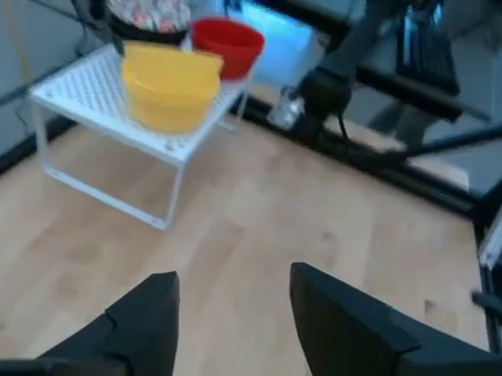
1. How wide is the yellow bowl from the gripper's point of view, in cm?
about 11 centimetres
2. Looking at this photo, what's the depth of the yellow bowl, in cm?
about 41 centimetres
